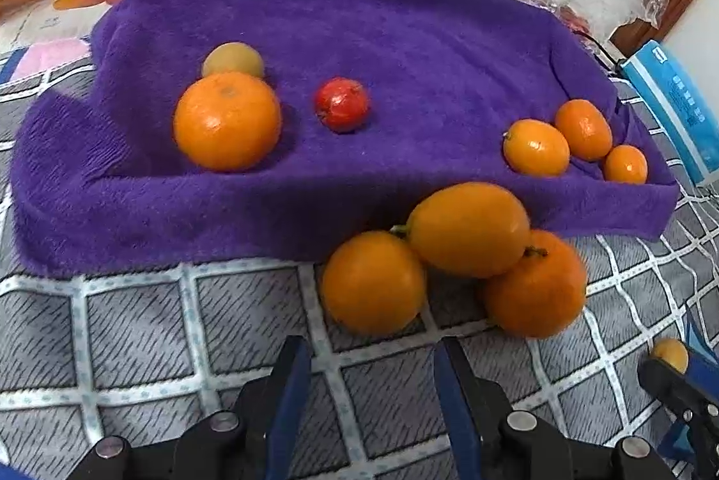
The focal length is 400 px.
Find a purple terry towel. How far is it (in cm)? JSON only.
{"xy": [379, 21], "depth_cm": 24.0}
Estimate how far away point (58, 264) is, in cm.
10.1
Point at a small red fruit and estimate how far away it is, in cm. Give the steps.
Position in the image: (342, 104)
Edge pixels: (323, 124), (362, 85)
Apparent size = sqrt((362 - 323)^2 + (124 - 85)^2) = 55 px
True size: about 2.4 cm
Distance from the camera = focal length * true size / apparent size = 400 * 2.4 / 55 = 17.5 cm
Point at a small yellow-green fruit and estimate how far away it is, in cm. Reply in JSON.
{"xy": [233, 61], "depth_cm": 14.8}
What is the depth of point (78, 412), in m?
0.087
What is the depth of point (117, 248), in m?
0.106
